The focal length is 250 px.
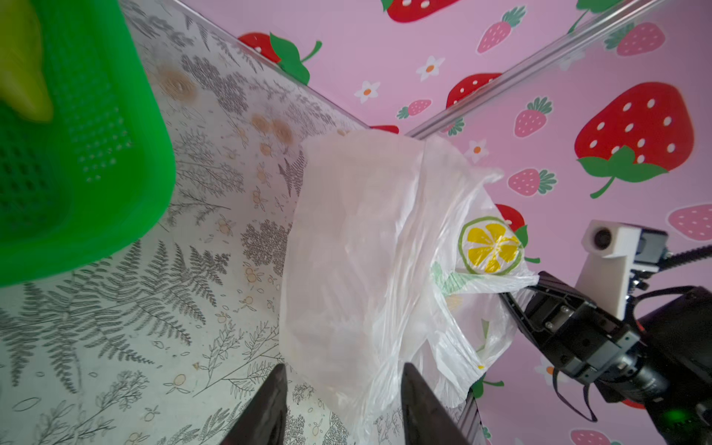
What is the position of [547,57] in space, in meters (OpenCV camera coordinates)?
(0.481, -0.391, 0.593)

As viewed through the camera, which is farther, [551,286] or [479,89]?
[479,89]

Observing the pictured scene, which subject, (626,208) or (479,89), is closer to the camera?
(626,208)

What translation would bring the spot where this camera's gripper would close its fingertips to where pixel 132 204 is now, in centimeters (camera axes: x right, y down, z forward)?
(-12.3, -6.7, 5.1)

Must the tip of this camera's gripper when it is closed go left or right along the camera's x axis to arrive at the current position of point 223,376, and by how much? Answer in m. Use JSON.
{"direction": "left", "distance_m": 0.116}

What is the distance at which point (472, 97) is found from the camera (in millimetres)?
689

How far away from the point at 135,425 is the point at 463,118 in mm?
861

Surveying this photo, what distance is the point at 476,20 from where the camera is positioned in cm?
48.2

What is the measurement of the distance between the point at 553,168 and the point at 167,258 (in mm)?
776

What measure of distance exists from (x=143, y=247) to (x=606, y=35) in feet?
3.01

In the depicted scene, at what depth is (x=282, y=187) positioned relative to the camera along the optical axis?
1.197ft

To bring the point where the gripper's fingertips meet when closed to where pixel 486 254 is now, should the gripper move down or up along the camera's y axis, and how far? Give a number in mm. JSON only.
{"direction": "up", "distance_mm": 33}

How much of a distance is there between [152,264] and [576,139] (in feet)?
2.68

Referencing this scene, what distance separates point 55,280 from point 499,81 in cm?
87.1

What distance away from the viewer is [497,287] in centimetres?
23.0

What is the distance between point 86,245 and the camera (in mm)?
124

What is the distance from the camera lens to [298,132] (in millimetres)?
428

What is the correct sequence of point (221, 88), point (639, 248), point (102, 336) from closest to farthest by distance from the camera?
point (102, 336) < point (639, 248) < point (221, 88)

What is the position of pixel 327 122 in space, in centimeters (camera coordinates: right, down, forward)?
(-3.8, -21.1, 50.7)

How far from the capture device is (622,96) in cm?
52.9

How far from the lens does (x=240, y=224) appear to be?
0.30m

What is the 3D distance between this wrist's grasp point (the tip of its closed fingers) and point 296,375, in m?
0.24

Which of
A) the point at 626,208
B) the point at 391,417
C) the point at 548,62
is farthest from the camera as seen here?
the point at 548,62

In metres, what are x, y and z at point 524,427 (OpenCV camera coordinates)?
(0.453, 0.456, 0.627)

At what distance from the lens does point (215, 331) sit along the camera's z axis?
245 mm

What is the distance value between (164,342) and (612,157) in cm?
83.2

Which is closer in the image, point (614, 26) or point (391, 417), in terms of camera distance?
point (391, 417)
